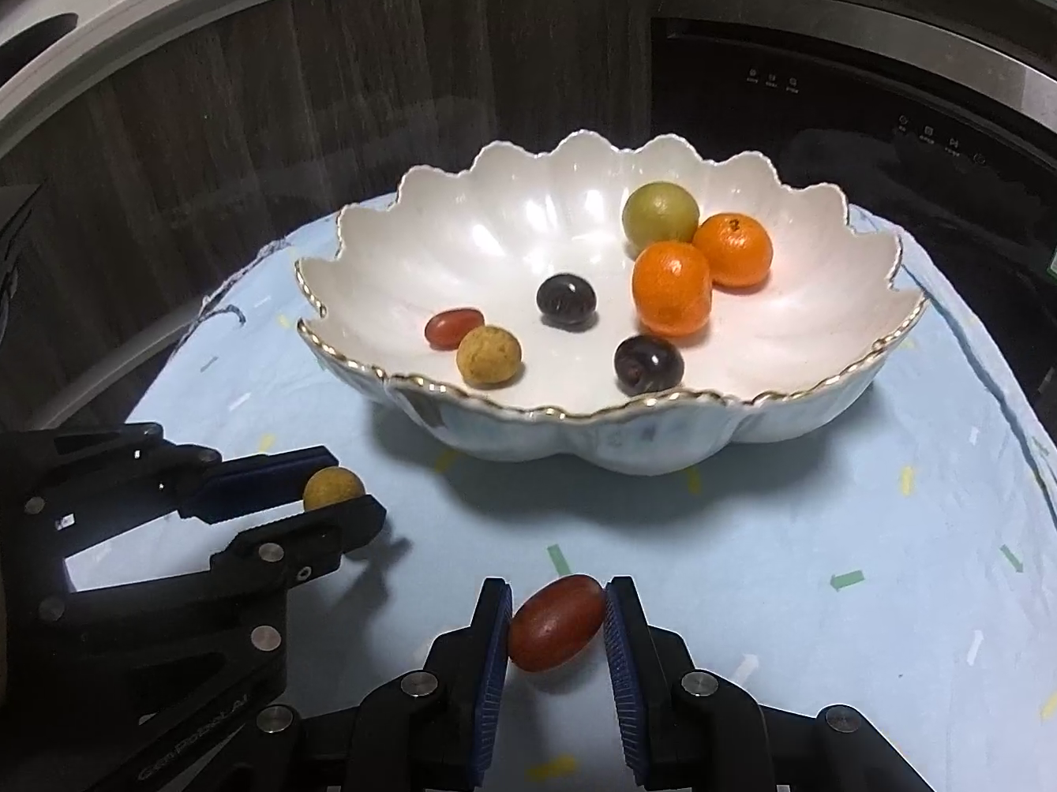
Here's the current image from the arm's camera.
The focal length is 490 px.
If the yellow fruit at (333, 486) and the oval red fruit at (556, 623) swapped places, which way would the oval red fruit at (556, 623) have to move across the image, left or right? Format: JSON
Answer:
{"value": "left"}
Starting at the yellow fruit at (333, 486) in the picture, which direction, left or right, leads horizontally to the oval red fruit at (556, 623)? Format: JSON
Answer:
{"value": "right"}
